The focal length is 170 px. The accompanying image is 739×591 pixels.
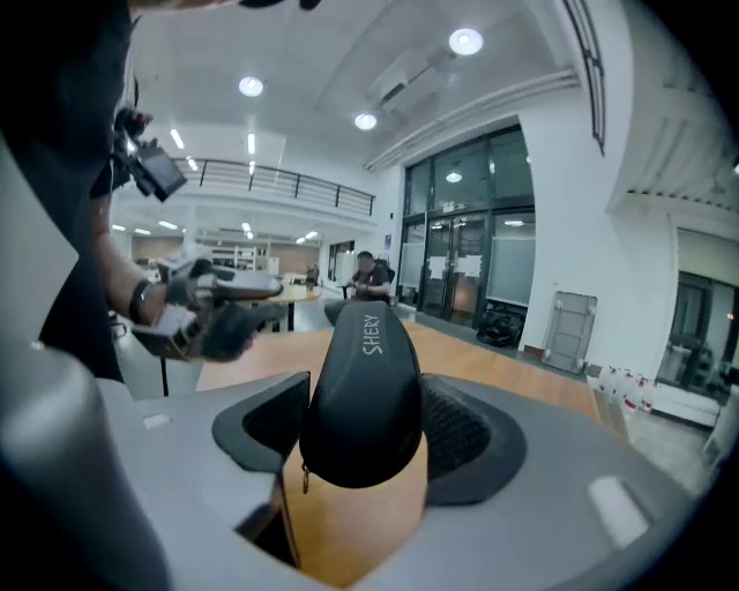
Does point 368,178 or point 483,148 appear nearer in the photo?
point 483,148

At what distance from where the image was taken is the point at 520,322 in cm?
220.1

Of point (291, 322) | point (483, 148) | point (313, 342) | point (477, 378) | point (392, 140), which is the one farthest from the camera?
point (392, 140)

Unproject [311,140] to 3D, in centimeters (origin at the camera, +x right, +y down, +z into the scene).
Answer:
(-163.1, -441.2, 405.7)

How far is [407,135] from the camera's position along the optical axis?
144.25 inches

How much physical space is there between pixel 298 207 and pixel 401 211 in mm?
2811

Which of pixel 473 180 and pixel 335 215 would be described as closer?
pixel 473 180

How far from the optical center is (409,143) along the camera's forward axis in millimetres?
3668

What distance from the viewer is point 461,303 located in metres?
3.44

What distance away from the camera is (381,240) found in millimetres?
5134

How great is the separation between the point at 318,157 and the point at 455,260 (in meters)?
4.79

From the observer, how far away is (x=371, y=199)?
17.255 ft

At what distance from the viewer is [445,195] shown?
12.169 feet

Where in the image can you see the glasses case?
(360, 382)

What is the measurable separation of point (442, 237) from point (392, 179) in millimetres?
2475

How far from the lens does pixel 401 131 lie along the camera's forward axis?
3.74 metres

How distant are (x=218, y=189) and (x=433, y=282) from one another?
5.63 meters

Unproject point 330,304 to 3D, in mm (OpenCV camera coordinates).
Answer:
(-418, 161, 1994)
